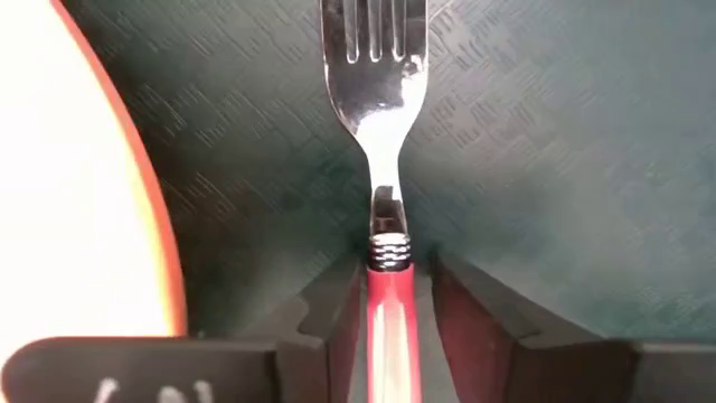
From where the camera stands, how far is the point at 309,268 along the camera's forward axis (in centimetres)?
11.1

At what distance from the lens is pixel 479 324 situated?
0.07 meters

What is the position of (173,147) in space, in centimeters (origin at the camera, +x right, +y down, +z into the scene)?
(-5.3, -1.6, 10.3)

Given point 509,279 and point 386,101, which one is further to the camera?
point 509,279

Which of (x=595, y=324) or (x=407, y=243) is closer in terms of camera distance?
(x=407, y=243)

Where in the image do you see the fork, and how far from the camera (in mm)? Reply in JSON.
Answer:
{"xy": [378, 101], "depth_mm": 91}

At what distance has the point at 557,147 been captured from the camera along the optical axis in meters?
0.11

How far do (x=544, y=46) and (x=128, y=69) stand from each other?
0.372 ft

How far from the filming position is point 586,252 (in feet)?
0.37

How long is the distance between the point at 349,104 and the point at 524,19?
0.176ft

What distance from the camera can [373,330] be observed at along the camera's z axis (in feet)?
0.30

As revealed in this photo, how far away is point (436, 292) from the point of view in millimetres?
95

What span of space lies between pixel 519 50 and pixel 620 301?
0.09 meters

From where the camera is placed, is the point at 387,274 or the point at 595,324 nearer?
the point at 387,274

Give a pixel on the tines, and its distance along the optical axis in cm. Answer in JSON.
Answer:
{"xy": [375, 33], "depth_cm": 8.9}

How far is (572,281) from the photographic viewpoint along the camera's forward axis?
114 millimetres

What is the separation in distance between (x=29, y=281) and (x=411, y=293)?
10.7 cm

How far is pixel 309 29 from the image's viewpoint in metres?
0.10

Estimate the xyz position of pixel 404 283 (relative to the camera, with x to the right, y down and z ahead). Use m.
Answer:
(0.010, 0.020, 0.091)
